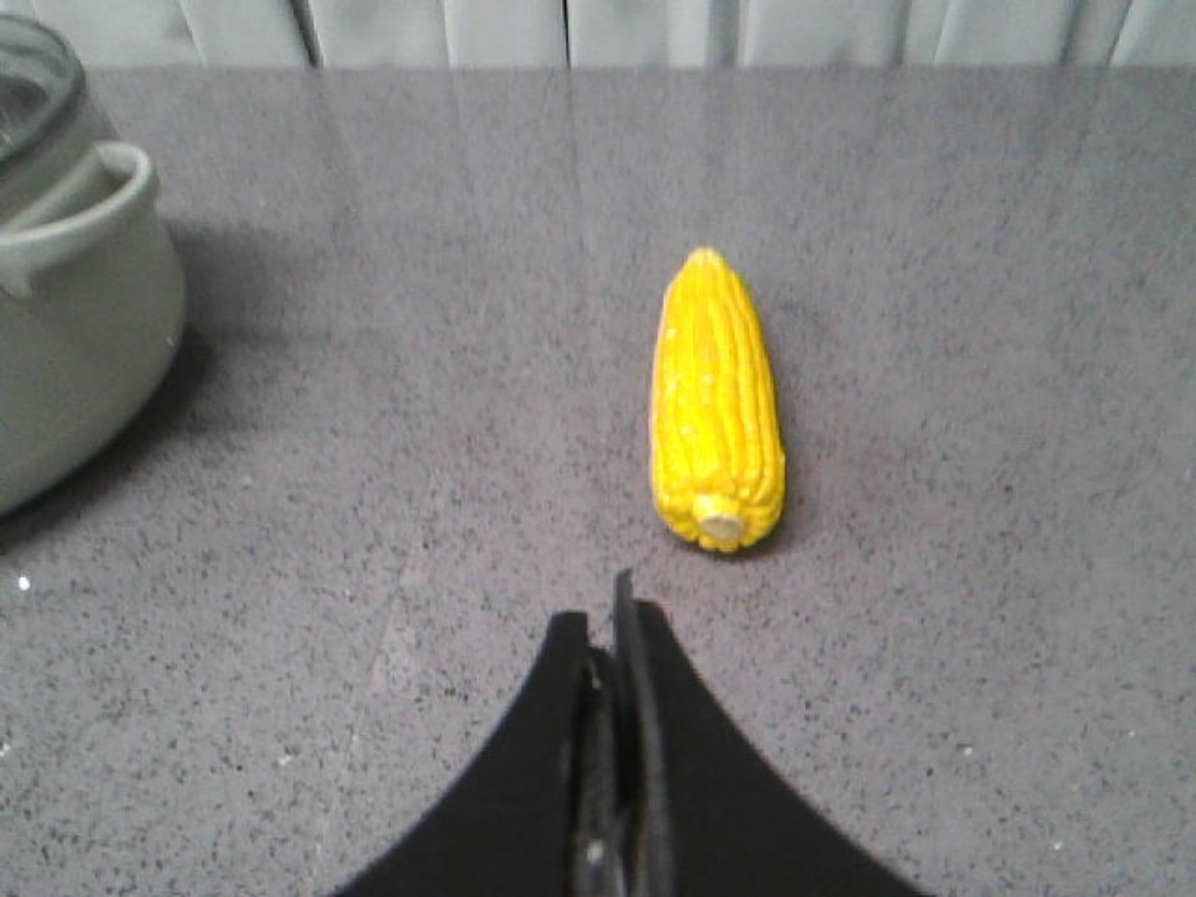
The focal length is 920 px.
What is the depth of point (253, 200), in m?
0.565
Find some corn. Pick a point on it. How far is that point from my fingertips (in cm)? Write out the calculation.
Where the fingertips would meet: pixel (615, 679), depth ≈ 11.7 cm
Corn: pixel (716, 434), depth ≈ 34.0 cm
Ahead = object depth - fingertip depth = 34.0 - 11.7 = 22.3 cm
Right of the fingertips ≈ 4.3 cm
Down from the fingertips ≈ -2.9 cm
Straight-line distance = √(ahead² + right² + down²) = √(22.3² + 4.3² + (-2.9)²) = 22.9 cm
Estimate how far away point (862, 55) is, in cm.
67.0
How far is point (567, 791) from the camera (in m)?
0.075
